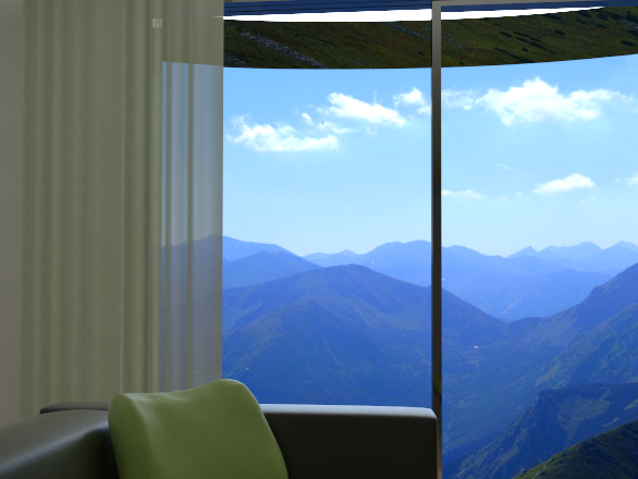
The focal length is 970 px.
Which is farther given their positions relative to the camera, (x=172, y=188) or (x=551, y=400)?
(x=551, y=400)

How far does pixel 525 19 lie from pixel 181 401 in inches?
377

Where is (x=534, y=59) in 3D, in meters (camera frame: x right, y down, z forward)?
(2.35, -1.97, 10.95)

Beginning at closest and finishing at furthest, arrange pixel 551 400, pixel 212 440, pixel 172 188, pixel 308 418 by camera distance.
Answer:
pixel 212 440, pixel 308 418, pixel 172 188, pixel 551 400

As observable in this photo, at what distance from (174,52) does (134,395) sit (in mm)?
2855

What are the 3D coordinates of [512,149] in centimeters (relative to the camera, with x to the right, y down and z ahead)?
(212, -98, 1092)

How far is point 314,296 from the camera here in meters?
10.9

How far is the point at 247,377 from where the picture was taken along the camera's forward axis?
35.1 feet

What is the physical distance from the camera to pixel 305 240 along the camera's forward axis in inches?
429

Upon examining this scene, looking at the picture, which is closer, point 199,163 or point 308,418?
point 308,418

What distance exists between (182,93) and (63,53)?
2.10 feet

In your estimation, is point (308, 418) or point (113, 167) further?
point (113, 167)

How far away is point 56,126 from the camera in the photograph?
186 inches

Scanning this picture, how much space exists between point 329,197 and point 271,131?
0.99m

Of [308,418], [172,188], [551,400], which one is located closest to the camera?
[308,418]

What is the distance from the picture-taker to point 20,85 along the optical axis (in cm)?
489

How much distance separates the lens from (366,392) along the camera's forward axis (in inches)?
425

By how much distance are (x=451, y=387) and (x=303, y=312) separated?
72.2 inches

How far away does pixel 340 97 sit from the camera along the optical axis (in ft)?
36.3

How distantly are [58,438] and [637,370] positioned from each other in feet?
30.8

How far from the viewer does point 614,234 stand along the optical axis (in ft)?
34.7

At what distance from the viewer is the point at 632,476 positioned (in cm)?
1031

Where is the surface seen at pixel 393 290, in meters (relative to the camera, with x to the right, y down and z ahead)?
(0.83, 0.57, 10.89)
